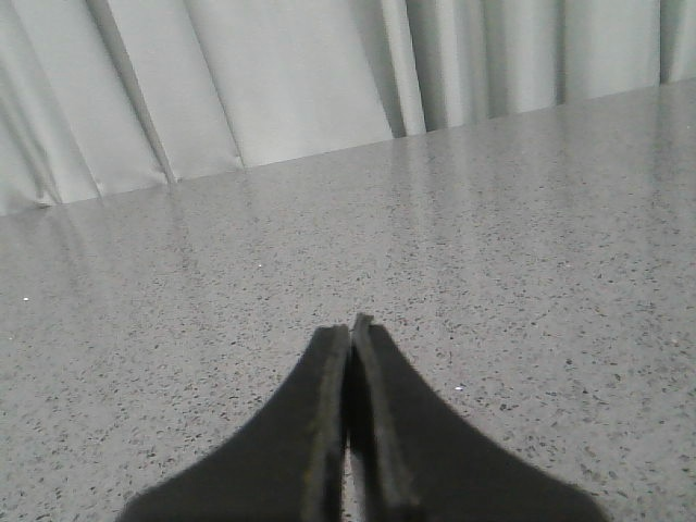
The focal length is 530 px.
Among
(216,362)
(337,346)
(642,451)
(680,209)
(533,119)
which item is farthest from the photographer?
(533,119)

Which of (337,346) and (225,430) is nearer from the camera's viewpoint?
(337,346)

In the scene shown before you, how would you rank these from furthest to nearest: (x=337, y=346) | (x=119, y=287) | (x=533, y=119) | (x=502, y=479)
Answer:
(x=533, y=119), (x=119, y=287), (x=337, y=346), (x=502, y=479)

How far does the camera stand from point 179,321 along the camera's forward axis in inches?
13.28

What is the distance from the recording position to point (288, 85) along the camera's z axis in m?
0.651

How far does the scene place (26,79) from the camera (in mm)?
620

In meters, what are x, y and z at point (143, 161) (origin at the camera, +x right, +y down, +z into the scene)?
(-0.255, -0.093, 0.665)

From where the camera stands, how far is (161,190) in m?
0.657

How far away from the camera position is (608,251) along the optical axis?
31.9cm

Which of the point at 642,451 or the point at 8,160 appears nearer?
the point at 642,451

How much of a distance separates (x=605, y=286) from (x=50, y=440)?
0.287 meters

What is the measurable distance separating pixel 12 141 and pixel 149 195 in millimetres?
177

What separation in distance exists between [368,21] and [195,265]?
38.7cm

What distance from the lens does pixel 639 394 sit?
0.212 meters

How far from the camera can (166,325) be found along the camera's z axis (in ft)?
1.102

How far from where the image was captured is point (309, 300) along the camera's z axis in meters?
0.332

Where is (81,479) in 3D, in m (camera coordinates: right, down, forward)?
(-0.113, 0.102, 0.226)

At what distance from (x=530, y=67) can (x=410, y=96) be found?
0.155 metres

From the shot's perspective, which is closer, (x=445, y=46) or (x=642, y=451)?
(x=642, y=451)

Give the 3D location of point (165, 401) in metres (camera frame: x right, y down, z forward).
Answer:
(-0.090, 0.081, 0.264)

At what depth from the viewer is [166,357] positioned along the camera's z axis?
0.987 feet

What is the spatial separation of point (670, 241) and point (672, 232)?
1.4 centimetres

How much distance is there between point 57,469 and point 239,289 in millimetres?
155
